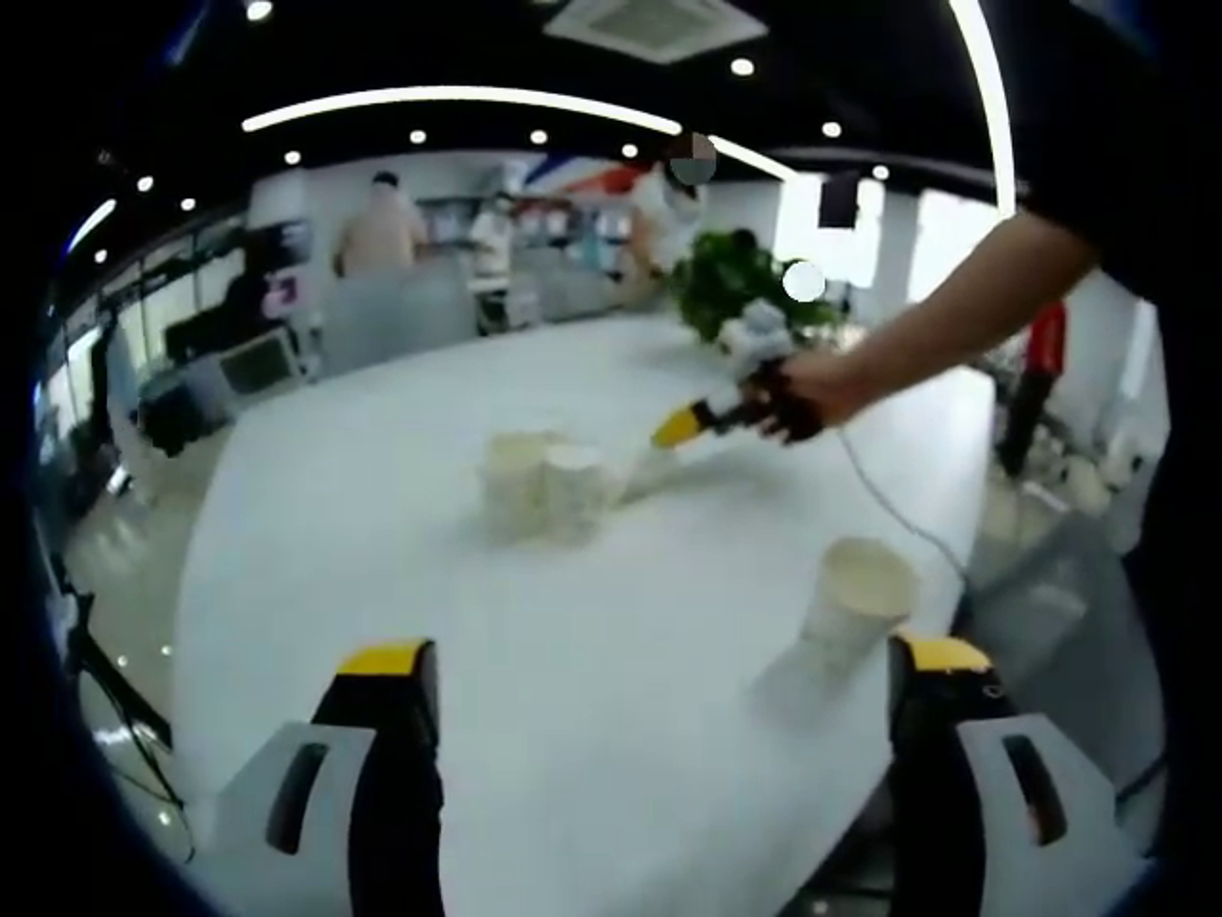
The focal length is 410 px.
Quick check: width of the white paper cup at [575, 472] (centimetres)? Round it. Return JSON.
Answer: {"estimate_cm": 6}
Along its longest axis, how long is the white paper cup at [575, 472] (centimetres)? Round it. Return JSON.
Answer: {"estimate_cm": 9}
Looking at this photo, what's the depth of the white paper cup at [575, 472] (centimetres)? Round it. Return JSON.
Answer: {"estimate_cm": 33}
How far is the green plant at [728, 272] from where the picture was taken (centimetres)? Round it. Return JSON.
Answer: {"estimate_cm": 70}
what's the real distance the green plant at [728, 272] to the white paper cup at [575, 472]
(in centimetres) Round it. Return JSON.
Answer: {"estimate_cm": 57}
